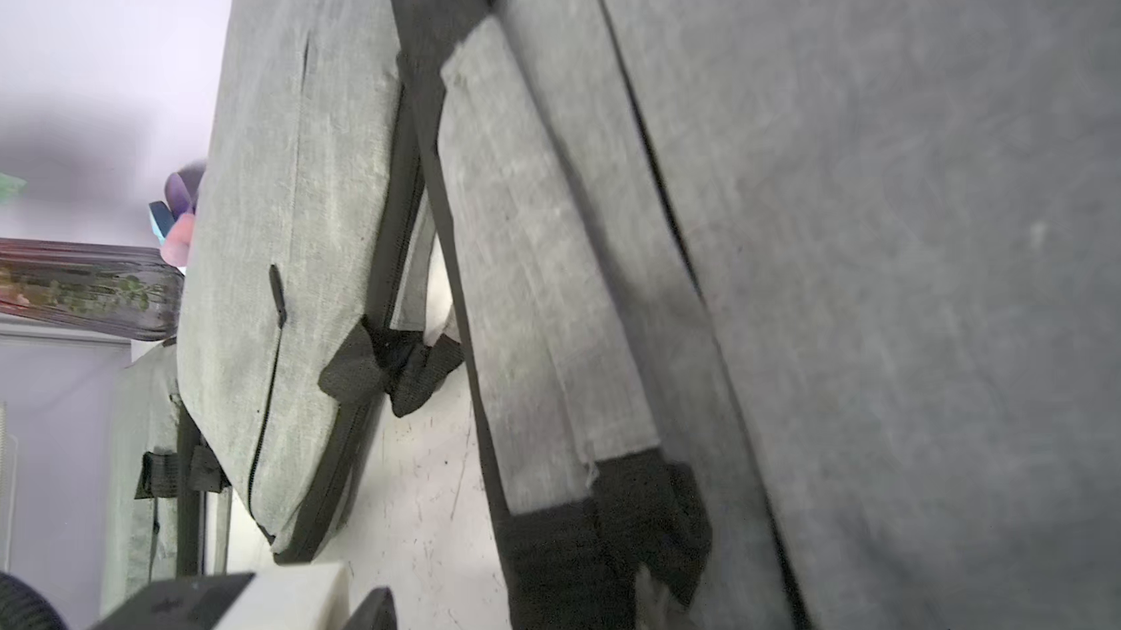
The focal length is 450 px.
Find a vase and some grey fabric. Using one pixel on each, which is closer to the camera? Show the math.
Vase: at (94, 287), depth ≈ 48.6 cm
Grey fabric: at (299, 154), depth ≈ 25.1 cm
Compare the depths: 25.1 < 48.6
Answer: grey fabric
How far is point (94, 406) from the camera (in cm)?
68.4
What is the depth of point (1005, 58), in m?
0.07
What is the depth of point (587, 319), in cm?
10.3
